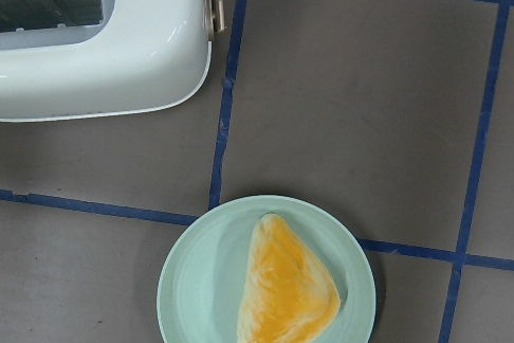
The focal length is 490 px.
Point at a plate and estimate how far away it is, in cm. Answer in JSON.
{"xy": [201, 285], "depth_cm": 46.4}
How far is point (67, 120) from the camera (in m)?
0.456
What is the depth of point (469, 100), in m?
0.452
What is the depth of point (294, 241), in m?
0.437
